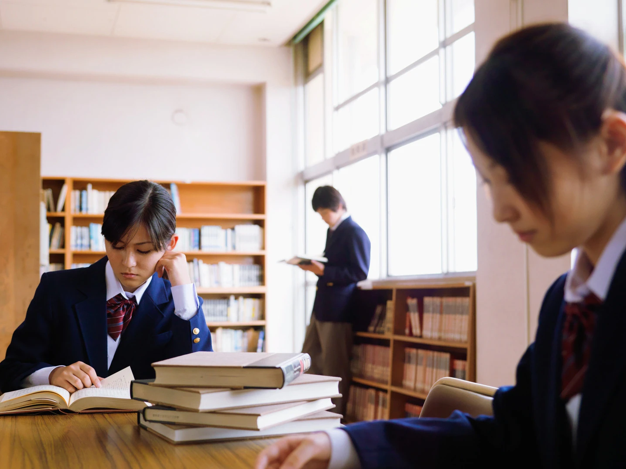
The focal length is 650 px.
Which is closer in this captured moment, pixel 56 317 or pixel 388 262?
pixel 56 317

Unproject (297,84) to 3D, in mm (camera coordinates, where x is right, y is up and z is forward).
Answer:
(-171, 1640, 7113)

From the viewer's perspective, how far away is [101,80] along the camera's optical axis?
677cm

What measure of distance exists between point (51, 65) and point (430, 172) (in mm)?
4021

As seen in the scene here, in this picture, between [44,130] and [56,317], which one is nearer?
[56,317]

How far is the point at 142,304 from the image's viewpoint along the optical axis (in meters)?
1.72

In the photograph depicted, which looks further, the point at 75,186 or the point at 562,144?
the point at 75,186

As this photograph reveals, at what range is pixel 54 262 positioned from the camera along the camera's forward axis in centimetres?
624

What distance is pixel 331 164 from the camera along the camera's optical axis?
6.30 metres

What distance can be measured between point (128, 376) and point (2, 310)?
3217 millimetres

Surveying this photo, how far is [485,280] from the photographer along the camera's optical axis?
3.81m

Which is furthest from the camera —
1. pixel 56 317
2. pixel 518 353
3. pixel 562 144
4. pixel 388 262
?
pixel 388 262

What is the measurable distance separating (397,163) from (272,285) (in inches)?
88.2

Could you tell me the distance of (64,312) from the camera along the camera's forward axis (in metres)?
1.68

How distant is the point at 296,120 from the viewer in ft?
23.3

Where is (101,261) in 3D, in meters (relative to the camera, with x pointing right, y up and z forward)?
(-0.61, -0.08, 1.83)

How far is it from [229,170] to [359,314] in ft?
8.72

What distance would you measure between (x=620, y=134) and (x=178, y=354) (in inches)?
51.9

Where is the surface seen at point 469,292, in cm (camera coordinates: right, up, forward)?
(98, -36, 418)

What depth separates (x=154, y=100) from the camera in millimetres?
6933

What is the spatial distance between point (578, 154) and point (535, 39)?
5.0 inches

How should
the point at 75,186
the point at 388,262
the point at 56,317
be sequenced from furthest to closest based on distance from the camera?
the point at 75,186
the point at 388,262
the point at 56,317

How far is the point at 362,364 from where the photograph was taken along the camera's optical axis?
522cm
